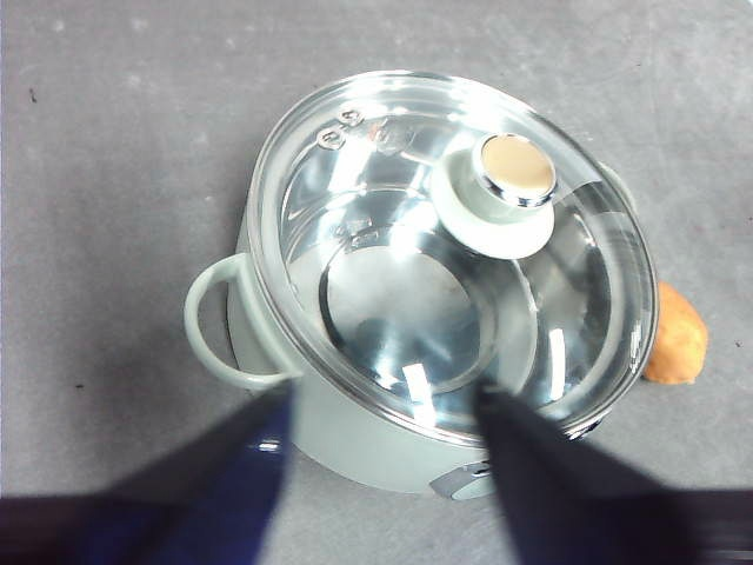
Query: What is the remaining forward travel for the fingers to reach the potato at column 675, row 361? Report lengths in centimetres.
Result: 26.7
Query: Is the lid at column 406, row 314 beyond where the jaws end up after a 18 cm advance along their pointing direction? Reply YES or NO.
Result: YES
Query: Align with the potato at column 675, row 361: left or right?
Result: right
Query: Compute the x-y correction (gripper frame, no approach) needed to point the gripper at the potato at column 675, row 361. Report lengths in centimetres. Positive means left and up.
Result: [-23.3, -13.8]
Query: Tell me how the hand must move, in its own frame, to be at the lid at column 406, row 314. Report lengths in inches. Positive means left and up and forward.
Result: [-0.6, -3.5, 9.7]
